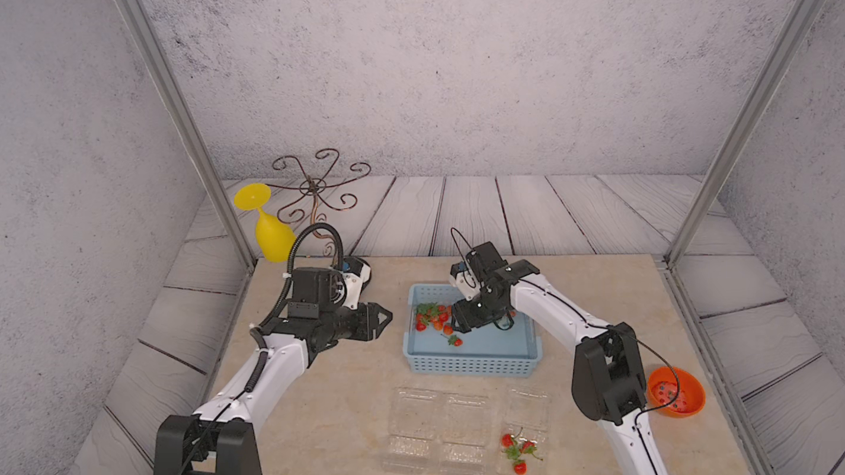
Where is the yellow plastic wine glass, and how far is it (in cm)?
(271, 234), 95.4 cm
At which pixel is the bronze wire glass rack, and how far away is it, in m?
(315, 188), 0.939 m
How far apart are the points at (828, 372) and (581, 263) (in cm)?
58.0
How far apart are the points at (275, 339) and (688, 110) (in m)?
0.947
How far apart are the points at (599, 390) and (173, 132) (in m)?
0.967
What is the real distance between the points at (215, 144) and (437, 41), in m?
0.542
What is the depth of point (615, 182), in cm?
109.0
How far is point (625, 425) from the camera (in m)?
0.644
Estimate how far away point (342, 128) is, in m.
0.989
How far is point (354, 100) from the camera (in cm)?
94.0
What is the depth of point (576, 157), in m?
1.045
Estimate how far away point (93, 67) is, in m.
0.717
